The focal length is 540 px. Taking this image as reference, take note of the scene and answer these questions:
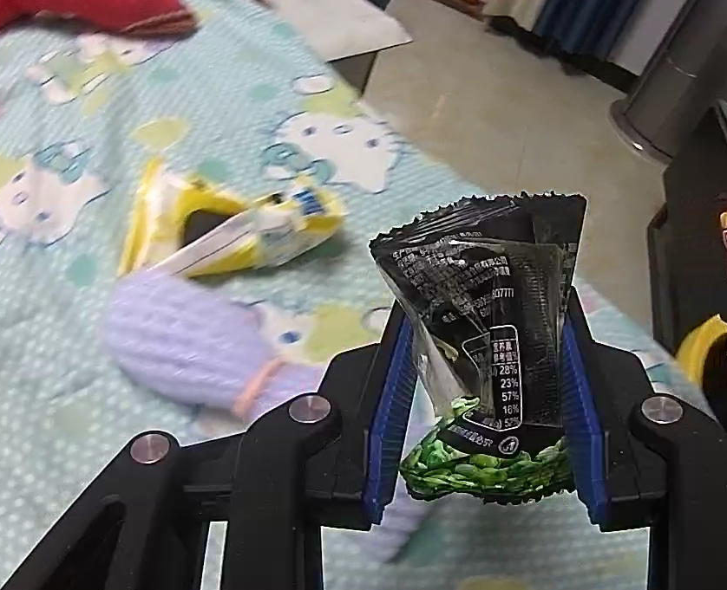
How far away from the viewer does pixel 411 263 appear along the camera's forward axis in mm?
102

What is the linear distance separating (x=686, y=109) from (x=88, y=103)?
5.914ft

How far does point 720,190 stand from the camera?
0.929m

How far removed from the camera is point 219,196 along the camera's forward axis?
0.827 ft

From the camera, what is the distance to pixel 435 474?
10.8 centimetres

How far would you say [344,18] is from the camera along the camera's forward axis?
0.760 metres

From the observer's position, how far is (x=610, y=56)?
5.947ft

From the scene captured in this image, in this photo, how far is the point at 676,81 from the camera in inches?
56.97

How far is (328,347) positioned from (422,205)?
12.2cm

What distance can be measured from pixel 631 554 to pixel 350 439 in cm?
20.0

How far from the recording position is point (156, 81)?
0.333 m

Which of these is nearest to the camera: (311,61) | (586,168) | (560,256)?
(560,256)

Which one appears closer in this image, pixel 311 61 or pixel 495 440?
pixel 495 440

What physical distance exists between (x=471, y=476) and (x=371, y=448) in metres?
0.038

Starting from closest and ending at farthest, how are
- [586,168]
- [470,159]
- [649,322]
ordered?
[649,322]
[470,159]
[586,168]

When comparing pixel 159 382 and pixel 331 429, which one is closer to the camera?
pixel 331 429

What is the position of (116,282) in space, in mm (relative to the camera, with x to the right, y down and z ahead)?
(-119, 0, 237)

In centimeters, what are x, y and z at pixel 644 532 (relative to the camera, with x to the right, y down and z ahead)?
(12.4, 12.2, 21.4)

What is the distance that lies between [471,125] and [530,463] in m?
1.462

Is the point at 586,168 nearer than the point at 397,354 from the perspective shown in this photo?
No

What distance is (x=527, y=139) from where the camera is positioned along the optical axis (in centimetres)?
148.0

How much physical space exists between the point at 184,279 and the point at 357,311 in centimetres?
8.6

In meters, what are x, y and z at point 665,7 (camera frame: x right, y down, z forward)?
(1.135, -1.082, 1.581)
